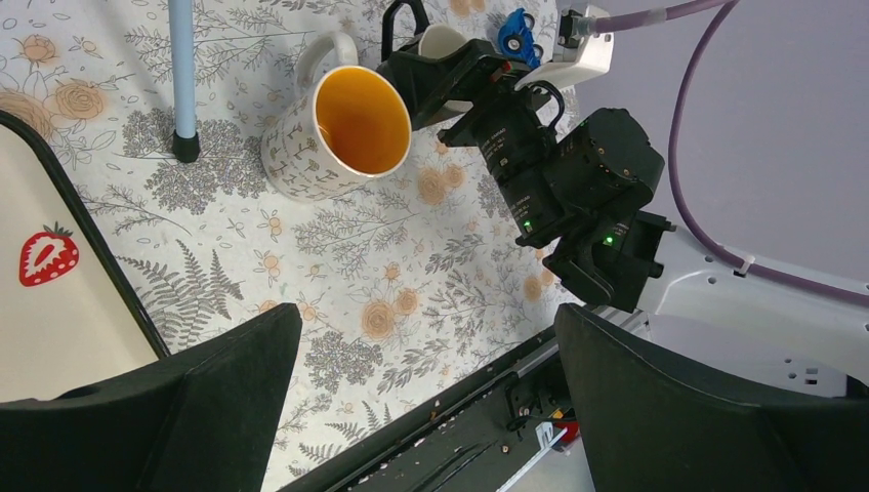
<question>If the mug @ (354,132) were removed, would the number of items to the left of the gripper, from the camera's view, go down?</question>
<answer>Yes</answer>
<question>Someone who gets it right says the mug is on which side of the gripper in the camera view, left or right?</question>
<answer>Left</answer>
